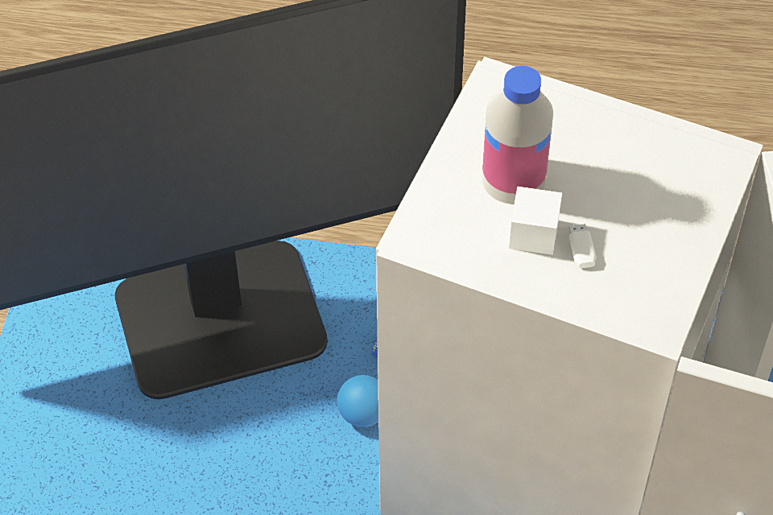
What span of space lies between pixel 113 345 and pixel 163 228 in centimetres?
21.5

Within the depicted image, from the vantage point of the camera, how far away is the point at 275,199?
5.899ft

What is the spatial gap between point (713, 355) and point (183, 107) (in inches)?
23.10

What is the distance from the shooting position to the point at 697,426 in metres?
1.408

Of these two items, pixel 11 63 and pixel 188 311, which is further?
pixel 11 63

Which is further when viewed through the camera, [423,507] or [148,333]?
[148,333]

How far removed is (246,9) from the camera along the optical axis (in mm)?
3134

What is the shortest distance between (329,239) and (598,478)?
4.342ft

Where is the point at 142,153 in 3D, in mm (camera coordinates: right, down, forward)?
(-241, -103, 1675)

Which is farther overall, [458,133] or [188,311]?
[188,311]

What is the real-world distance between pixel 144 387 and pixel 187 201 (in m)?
0.250

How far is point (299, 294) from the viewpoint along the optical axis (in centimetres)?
196.1

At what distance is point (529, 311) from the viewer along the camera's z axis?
1.391 metres

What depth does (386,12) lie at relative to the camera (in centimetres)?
162.2

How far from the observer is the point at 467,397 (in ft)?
5.048

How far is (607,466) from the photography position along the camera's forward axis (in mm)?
1530

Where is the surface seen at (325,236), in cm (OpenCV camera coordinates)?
(-10.1, -3.6, 282.8)
